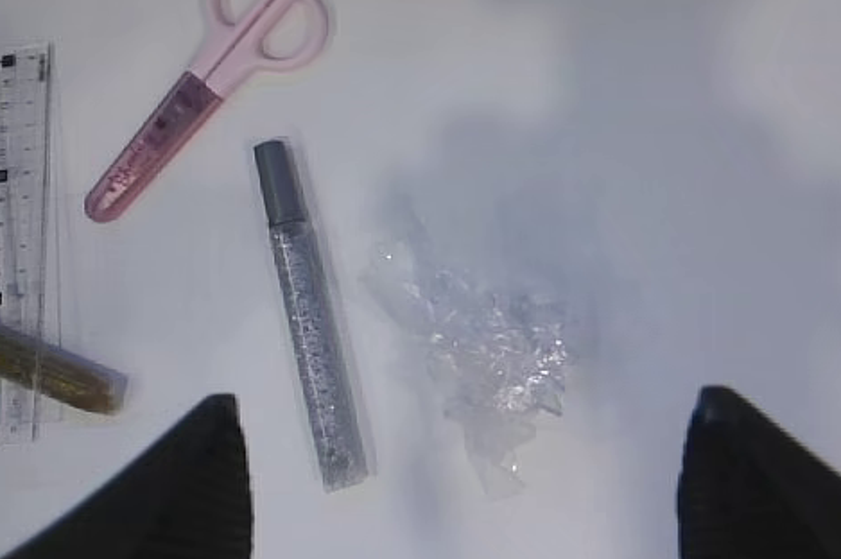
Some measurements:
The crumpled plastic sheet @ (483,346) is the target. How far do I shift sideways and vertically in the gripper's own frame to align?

0.011 m right; 0.096 m down

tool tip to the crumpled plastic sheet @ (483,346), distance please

roughly 0.197 m

